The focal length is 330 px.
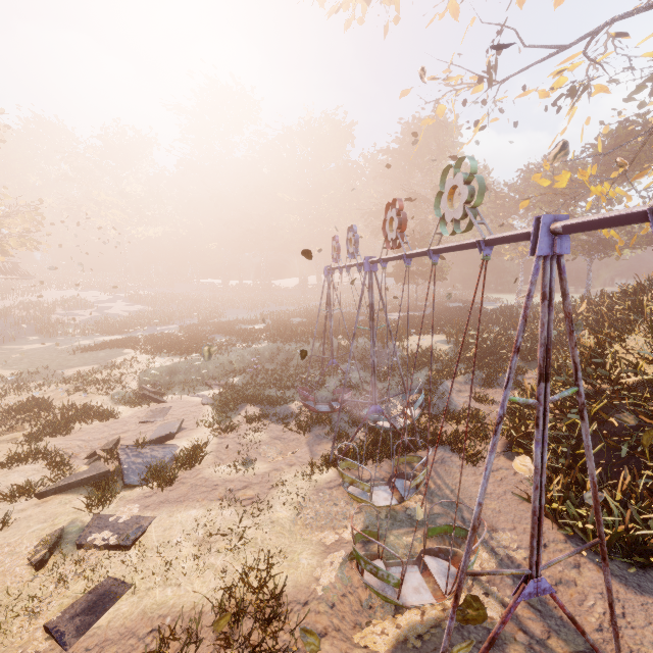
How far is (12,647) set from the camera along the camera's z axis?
5.36 meters

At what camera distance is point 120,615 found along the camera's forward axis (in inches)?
228

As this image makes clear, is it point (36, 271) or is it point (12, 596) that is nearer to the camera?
point (12, 596)

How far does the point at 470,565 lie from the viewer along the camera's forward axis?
562 centimetres

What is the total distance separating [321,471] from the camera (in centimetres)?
974

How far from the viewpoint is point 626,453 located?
27.7 feet

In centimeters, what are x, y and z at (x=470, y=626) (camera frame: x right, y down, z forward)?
(250, 520, 565)

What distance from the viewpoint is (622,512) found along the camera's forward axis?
664 cm

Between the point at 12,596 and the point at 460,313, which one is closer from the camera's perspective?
the point at 12,596

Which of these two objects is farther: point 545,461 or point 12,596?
point 12,596

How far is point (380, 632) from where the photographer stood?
18.8ft

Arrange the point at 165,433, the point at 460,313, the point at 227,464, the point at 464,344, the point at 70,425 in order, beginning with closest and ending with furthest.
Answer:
the point at 227,464 < the point at 165,433 < the point at 70,425 < the point at 464,344 < the point at 460,313

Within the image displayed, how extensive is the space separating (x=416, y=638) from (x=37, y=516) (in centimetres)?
951

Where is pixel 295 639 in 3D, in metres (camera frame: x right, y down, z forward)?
(-0.47, 4.75, 4.96)

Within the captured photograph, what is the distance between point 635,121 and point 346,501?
134 feet

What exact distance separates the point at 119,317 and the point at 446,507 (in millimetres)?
45612

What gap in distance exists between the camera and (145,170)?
191 feet

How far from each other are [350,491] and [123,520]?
5.68m

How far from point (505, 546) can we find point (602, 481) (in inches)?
128

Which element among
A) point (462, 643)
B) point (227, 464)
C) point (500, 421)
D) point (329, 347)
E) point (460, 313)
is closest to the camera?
point (500, 421)

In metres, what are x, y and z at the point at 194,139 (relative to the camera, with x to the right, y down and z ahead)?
(-28.02, -39.71, 69.25)

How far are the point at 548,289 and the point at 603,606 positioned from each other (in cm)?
593

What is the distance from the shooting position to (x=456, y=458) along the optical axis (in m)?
10.1
